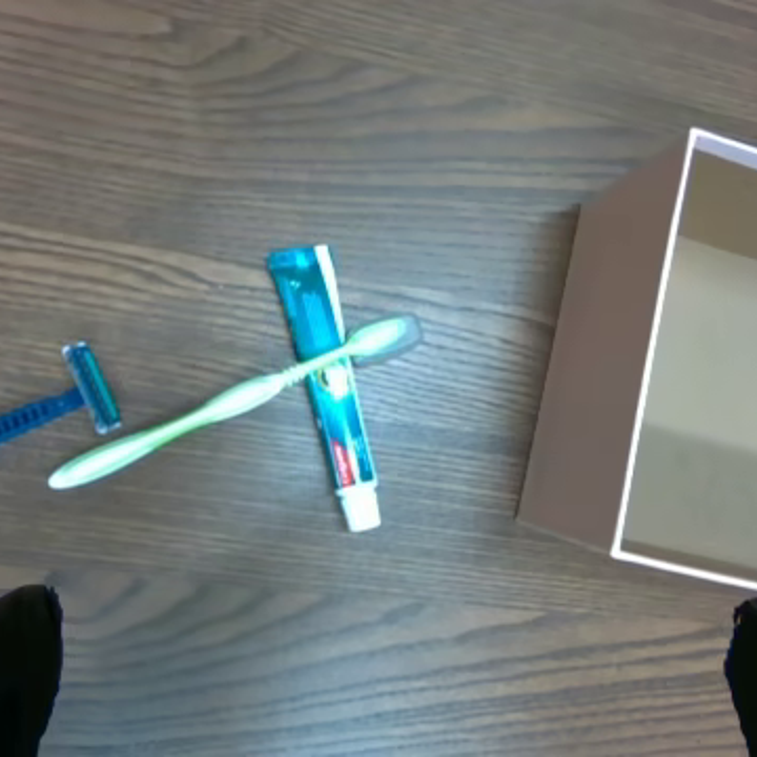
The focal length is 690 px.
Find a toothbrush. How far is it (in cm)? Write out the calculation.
Position in the image: (390, 335)
Endpoints: (49, 479), (417, 324)
Span in pixels = sqrt((417 - 49)^2 + (479 - 324)^2) = 399 px
Real span ≈ 19.0 cm
Distance = focal length * real span / span in pixels = 690 * 19.0 / 399 = 32.9 cm
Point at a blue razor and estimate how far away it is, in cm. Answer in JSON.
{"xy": [30, 417], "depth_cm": 31.8}
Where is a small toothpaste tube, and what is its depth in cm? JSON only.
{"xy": [301, 270], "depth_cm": 34.9}
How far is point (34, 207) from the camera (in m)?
0.332
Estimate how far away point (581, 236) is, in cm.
38.0
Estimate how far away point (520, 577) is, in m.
0.368
